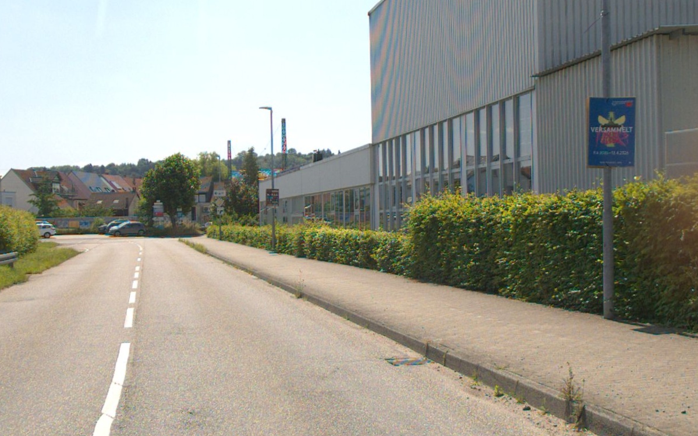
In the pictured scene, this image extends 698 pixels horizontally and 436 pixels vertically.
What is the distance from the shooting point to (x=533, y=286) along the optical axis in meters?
15.4

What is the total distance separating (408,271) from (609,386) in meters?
14.3

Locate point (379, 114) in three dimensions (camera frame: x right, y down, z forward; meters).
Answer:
(1.18, -3.84, 36.75)

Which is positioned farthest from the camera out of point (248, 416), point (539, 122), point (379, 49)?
point (379, 49)

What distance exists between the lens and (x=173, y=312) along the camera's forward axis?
53.7 feet

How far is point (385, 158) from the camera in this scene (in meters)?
36.2

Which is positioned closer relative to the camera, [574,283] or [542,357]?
[542,357]

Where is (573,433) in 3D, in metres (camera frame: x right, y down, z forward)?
(1.66, 1.52, 7.00)

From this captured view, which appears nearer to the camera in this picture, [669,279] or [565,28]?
[669,279]

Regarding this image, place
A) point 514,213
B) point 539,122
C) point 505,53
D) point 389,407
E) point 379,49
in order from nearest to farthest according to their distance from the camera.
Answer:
point 389,407
point 514,213
point 539,122
point 505,53
point 379,49

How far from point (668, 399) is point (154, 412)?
13.2ft

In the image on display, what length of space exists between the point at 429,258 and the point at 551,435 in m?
14.1

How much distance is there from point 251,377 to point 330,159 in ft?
119

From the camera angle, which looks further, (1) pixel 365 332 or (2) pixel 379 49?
(2) pixel 379 49

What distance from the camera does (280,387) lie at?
8780mm

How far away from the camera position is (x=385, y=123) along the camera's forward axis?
35.8 m

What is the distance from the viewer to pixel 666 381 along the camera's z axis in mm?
7875

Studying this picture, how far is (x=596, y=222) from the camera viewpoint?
13.4 meters

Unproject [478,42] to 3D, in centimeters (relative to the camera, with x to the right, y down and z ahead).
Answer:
(353, -456, 2582)

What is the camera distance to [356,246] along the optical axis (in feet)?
91.8

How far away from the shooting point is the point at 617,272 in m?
12.6

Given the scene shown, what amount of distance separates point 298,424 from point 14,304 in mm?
14225

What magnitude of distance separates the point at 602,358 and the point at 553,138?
40.9ft
